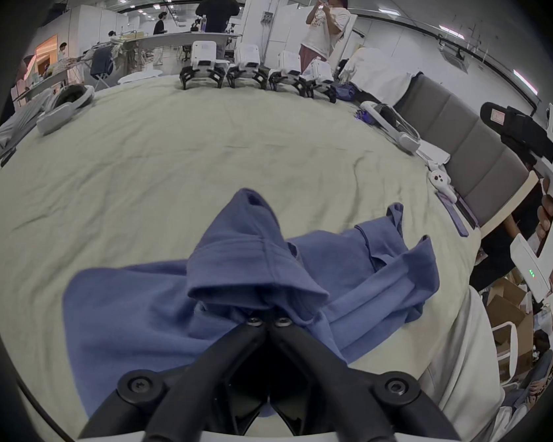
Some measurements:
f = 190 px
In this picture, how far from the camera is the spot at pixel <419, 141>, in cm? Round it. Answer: 55
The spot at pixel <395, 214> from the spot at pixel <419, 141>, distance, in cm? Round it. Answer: 59
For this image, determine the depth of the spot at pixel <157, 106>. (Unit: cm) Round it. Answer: 35
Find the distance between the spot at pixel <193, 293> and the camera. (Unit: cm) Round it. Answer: 9
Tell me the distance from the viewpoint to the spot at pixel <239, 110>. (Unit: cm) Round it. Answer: 39
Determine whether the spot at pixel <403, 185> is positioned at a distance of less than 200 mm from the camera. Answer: no
